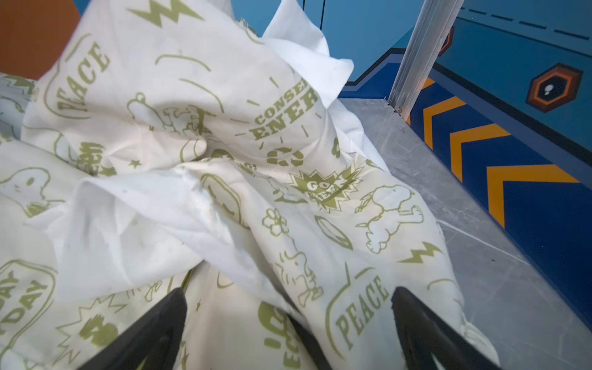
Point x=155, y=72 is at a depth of 10 cm.
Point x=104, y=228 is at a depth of 10 cm.
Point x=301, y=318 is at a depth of 11 cm.
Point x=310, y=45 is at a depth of 25 cm.
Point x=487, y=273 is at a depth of 19 cm.
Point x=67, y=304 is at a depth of 12 cm.
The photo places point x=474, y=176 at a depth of 32 cm.
